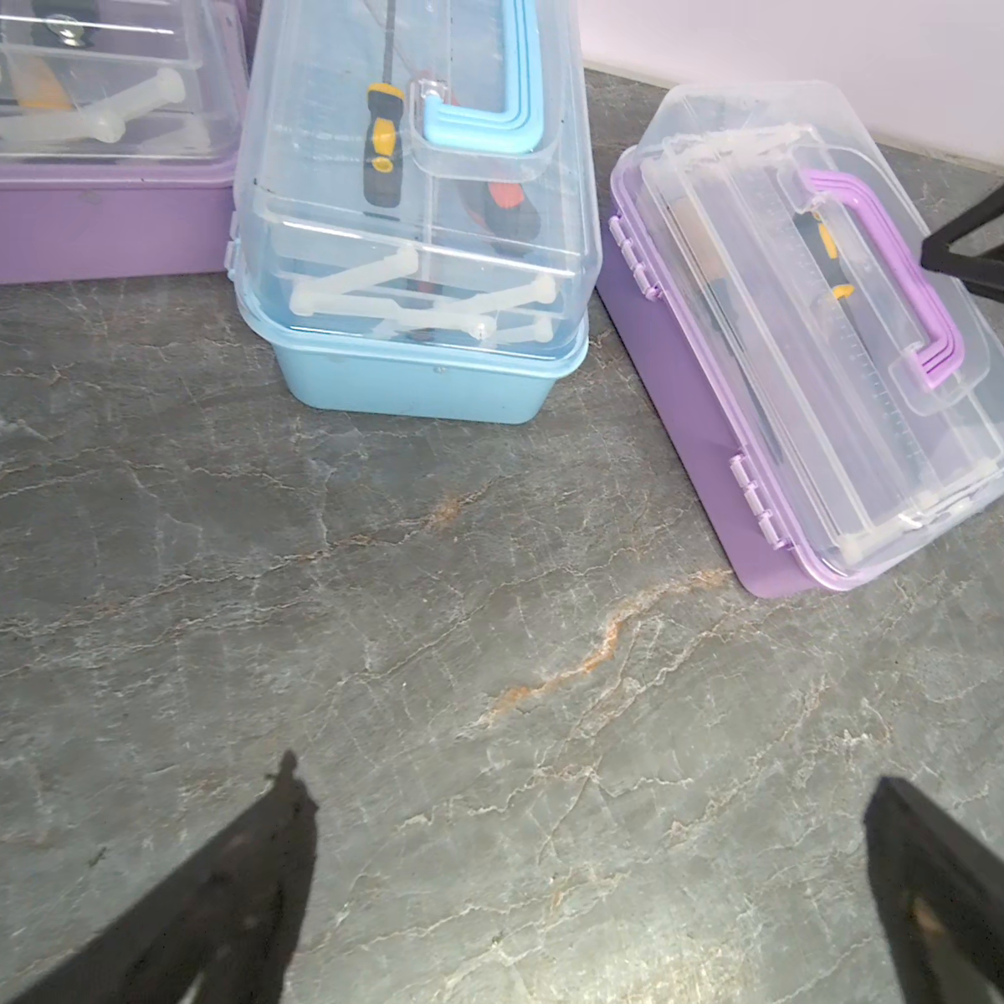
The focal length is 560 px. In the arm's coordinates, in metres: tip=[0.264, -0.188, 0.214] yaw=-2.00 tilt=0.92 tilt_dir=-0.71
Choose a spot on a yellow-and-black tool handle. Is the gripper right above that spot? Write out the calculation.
Yellow-and-black tool handle: pixel (384, 99)
Going straight down, the gripper lands at: (432, 774)
Gap right in the picture ≈ -0.058 m
Gap up in the picture ≈ 0.249 m
Picture right, in the arm's axes = (cos(yaw), sin(yaw)) = (cos(-2.00), sin(-2.00)) = (-0.416, -0.909)
Picture up, in the arm's axes = (-sin(yaw), cos(yaw)) = (0.909, -0.416)
Move = gap right * picture right + gap up * picture up = -0.058 * (-0.416, -0.909) + 0.249 * (0.909, -0.416) = (0.250, -0.051) m
New position = tip + move = (0.264, -0.188) + (0.250, -0.051) = (0.514, -0.239) m
Length of the move = sqrt(0.250^2 + (-0.051)^2) = 0.255 m
Lined up (within 0.02 m)? 0.255 >= 0.02, so no
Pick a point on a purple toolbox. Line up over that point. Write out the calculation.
Purple toolbox: pixel (33, 130)
Going straight down, the gripper lands at: (432, 774)
Gap right in the picture ≈ -0.186 m
Gap up in the picture ≈ 0.221 m
Picture right, in the arm's axes = (cos(yaw), sin(yaw)) = (cos(-2.00), sin(-2.00)) = (-0.416, -0.909)
Picture up, in the arm's axes = (-sin(yaw), cos(yaw)) = (0.909, -0.416)
Move = gap right * picture right + gap up * picture up = -0.186 * (-0.416, -0.909) + 0.221 * (0.909, -0.416) = (0.278, 0.077) m
New position = tip + move = (0.264, -0.188) + (0.278, 0.077) = (0.542, -0.111) m
Length of the move = sqrt(0.278^2 + 0.077^2) = 0.288 m
Lined up before moving (within 0.02 m)? 0.288 >= 0.02, so no
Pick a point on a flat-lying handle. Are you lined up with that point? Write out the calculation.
Flat-lying handle: pixel (942, 353)
Going straight down, the gripper lands at: (432, 774)
Gap right in the picture ≈ 0.271 m
Gap up in the picture ≈ 0.216 m
Picture right, in the arm's axes = (cos(yaw), sin(yaw)) = (cos(-2.00), sin(-2.00)) = (-0.416, -0.909)
Picture up, in the arm's axes = (-sin(yaw), cos(yaw)) = (0.909, -0.416)
Move = gap right * picture right + gap up * picture up = 0.271 * (-0.416, -0.909) + 0.216 * (0.909, -0.416) = (0.084, -0.336) m
New position = tip + move = (0.264, -0.188) + (0.084, -0.336) = (0.348, -0.524) m
Length of the move = sqrt(0.084^2 + (-0.336)^2) = 0.346 m
Lined up (within 0.02 m)? 0.346 >= 0.02, so no
